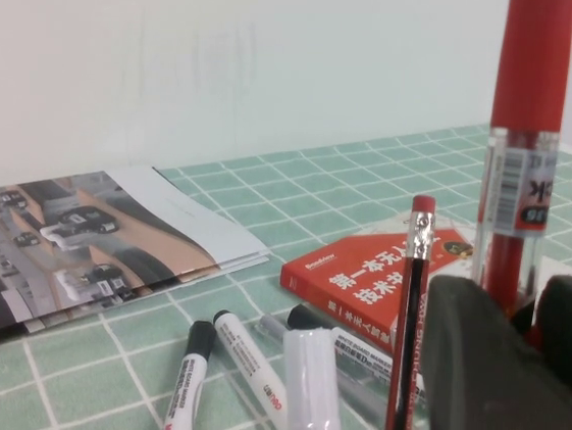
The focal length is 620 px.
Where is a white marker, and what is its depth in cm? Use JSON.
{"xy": [259, 374], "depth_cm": 34.6}
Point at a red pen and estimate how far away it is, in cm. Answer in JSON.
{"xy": [533, 66], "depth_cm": 10.0}
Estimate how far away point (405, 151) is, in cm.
75.3
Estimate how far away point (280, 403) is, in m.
0.32
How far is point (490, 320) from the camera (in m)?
0.09
